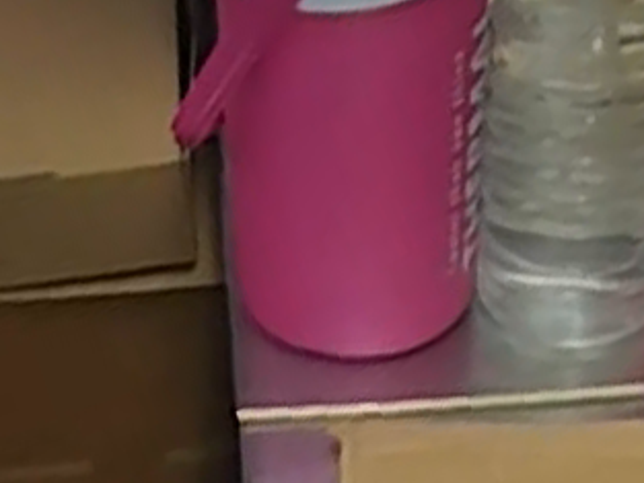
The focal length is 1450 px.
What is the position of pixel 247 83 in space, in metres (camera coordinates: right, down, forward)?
(-0.031, -0.066, 0.609)

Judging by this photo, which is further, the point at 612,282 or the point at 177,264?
the point at 177,264

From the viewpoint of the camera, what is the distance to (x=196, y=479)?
0.991 m

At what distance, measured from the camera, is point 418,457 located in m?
0.624

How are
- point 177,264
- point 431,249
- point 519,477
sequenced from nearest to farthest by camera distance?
point 519,477 < point 431,249 < point 177,264

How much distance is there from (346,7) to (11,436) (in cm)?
48.0

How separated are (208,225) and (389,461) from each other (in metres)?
0.282

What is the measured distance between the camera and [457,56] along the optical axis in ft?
1.998

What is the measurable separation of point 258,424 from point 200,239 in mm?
237

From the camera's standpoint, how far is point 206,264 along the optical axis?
2.874 ft

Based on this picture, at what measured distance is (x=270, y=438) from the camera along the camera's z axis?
2.117ft

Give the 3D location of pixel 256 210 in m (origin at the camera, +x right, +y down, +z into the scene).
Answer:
(-0.030, -0.014, 0.657)

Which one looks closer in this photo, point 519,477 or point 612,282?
point 519,477

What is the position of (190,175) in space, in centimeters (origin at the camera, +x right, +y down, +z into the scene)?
(-7.6, -3.8, 84.1)

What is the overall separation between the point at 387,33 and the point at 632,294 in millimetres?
193

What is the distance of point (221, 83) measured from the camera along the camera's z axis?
0.621 metres

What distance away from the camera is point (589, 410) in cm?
65.5

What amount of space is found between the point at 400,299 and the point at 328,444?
92 mm

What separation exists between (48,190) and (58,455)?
0.212m

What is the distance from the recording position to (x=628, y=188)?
657mm

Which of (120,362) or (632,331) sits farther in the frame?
(120,362)

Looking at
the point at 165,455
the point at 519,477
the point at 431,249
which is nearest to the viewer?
the point at 519,477

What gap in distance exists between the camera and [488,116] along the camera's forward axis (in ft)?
2.234
